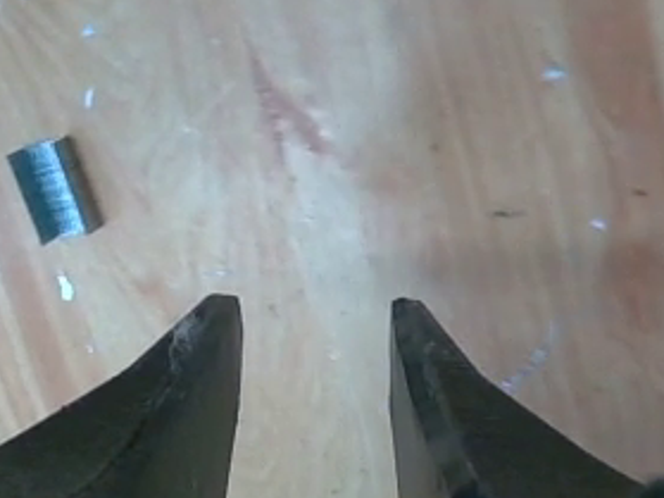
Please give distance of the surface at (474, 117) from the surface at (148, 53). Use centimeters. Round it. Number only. 7
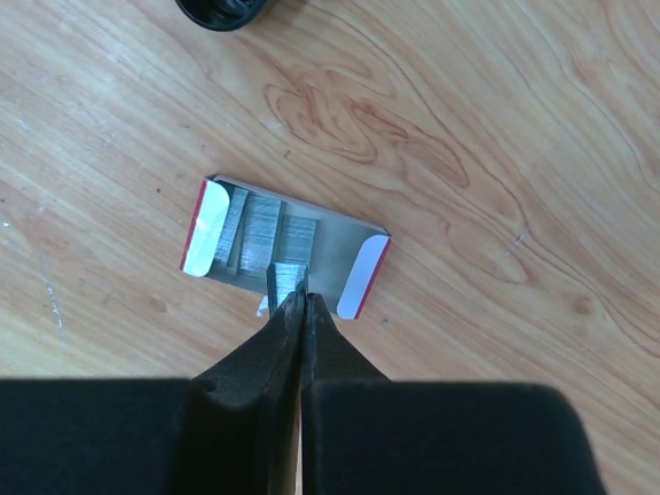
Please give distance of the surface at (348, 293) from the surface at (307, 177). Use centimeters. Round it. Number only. 5
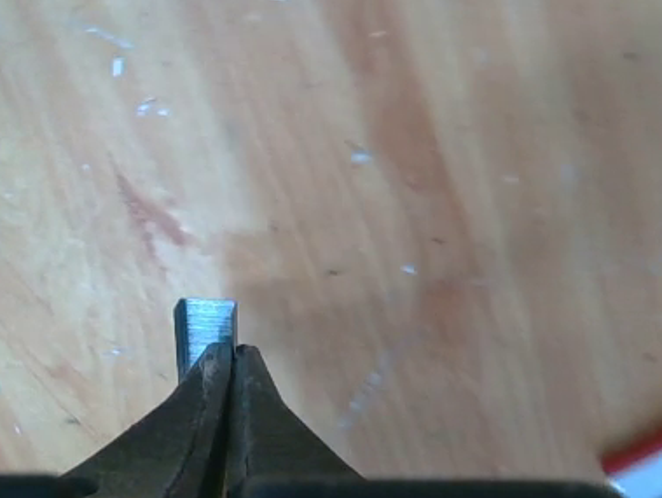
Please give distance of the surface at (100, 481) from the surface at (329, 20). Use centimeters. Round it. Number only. 11
